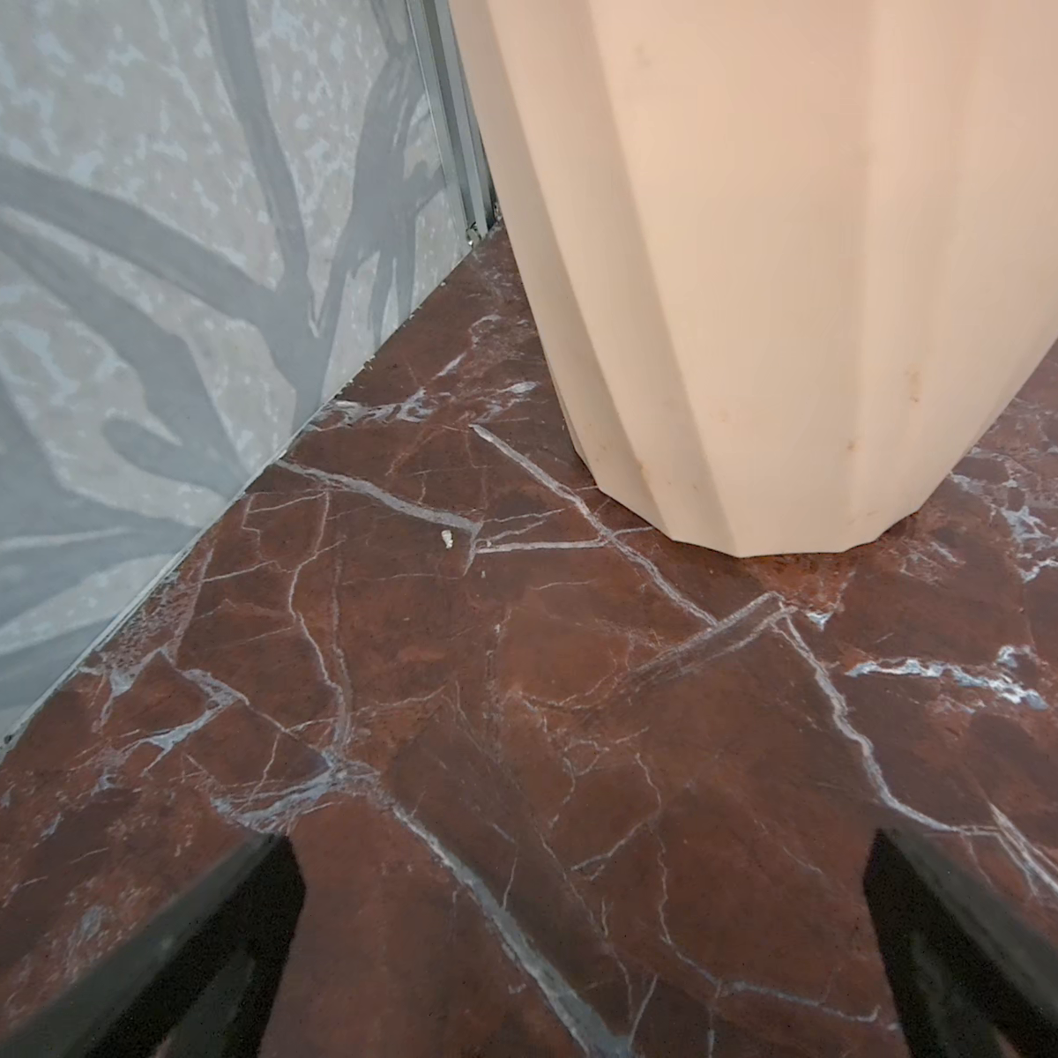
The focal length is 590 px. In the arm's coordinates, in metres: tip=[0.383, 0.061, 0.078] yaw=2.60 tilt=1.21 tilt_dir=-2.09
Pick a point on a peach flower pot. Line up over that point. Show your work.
Peach flower pot: at (793, 274)
Where the gripper would land: (601, 947)
Gap right in the image ≈ 0.046 m
Gap up in the image ≈ 0.088 m
Image right, in the arm's axes = (cos(yaw), sin(yaw)) = (cos(2.60), sin(2.60)) = (-0.857, 0.516)
Image up, in the arm's axes = (-sin(yaw), cos(yaw)) = (-0.516, -0.857)
Move = gap right * image right + gap up * image up = 0.046 * (-0.857, 0.516) + 0.088 * (-0.516, -0.857) = (-0.085, -0.052) m
New position = tip + move = (0.383, 0.061) + (-0.085, -0.052) = (0.298, 0.009) m
Distance to move = sqrt((-0.085)^2 + (-0.052)^2) = 0.100 m
Lined up already (within 0.02 m)? 0.100 >= 0.02, so no
